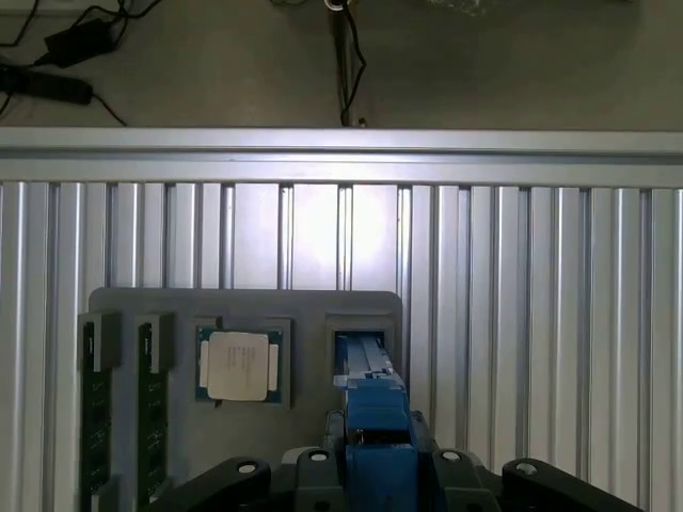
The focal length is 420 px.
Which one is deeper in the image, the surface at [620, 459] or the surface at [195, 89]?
The surface at [195, 89], it's more distant.
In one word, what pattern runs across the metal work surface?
Ribbed
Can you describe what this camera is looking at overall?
The camera looks down at a silver metal work surface with a grey fixture on it that holds computer parts, including a processor and two green circuit boards. A gripper with blue and black parts reaches in from the bottom of the view. Beyond the metal surface is a plain floor with some black cables on it.
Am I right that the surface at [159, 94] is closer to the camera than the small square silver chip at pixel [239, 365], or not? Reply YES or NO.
NO
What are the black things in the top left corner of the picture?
They are black cables with what look like power adapters.
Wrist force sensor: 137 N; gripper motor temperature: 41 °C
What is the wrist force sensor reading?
It reads 137 N.
